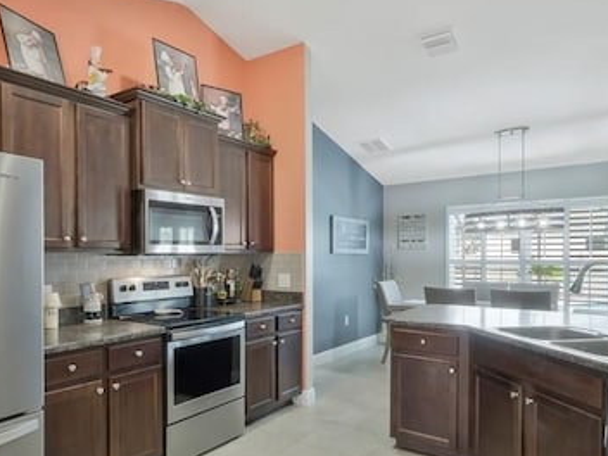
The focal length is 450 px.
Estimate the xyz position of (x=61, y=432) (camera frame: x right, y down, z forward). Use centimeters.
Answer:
(-122, 103, 203)

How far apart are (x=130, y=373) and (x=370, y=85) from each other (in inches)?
139

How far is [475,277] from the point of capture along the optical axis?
274 inches

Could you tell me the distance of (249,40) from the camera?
13.8 ft

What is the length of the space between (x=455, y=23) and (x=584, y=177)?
379 centimetres

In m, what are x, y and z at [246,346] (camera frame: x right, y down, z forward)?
(-0.45, 0.90, 3.28)

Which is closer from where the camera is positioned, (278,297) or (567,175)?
(278,297)

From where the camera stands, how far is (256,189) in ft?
13.5

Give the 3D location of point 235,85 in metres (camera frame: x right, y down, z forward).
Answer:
(-0.70, -1.37, 4.43)

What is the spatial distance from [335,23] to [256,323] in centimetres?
251

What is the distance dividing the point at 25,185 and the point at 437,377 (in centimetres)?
260

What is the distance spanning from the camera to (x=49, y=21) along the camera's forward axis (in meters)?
2.90

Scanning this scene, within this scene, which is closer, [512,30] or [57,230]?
[57,230]

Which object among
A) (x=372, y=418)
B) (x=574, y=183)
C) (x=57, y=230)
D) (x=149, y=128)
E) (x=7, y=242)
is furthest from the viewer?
(x=574, y=183)

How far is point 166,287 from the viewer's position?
11.1 ft

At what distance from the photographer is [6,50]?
8.50 feet

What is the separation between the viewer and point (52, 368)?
2007 mm

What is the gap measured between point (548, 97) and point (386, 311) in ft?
9.46

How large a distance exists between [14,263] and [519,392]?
8.31 feet

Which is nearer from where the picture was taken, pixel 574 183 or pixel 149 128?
pixel 149 128

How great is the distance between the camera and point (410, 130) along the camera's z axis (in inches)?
218

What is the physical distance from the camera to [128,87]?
3.40 meters

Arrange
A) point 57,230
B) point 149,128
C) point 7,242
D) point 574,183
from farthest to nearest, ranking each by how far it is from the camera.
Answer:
point 574,183, point 149,128, point 57,230, point 7,242
